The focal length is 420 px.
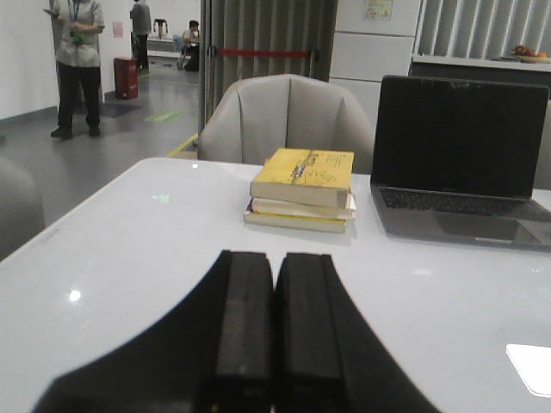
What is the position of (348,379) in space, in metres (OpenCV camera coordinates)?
(0.012, 0.031, 0.070)

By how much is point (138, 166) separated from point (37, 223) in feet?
0.687

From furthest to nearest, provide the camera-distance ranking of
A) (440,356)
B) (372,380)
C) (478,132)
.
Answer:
(478,132) > (440,356) > (372,380)

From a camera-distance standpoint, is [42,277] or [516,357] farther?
[42,277]

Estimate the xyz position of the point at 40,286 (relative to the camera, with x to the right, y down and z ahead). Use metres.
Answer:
(-0.253, 0.106, 0.456)

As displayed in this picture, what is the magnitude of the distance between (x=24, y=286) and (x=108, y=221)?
0.575 ft

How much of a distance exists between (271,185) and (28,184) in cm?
44.3

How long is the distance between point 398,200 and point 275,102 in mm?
542

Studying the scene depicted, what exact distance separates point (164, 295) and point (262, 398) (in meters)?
0.410

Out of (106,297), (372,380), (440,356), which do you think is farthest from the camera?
(106,297)

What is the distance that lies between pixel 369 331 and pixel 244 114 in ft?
3.590

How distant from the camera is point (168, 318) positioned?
8.4 cm

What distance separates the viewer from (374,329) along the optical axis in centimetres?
42.0

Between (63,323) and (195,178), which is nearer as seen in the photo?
(63,323)

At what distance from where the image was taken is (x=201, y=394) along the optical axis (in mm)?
64

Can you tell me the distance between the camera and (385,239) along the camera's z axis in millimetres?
614

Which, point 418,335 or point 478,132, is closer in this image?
point 418,335

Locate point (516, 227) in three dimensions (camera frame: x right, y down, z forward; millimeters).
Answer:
(374, 62, 662)

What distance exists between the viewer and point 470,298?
482mm

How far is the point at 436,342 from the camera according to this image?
408 mm

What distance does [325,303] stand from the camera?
0.090 metres

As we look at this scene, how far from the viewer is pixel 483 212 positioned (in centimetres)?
71.2

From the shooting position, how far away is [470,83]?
77.3cm
